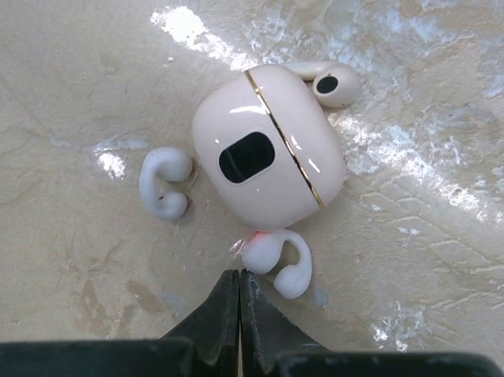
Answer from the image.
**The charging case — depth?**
12.0 cm

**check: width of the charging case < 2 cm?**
No

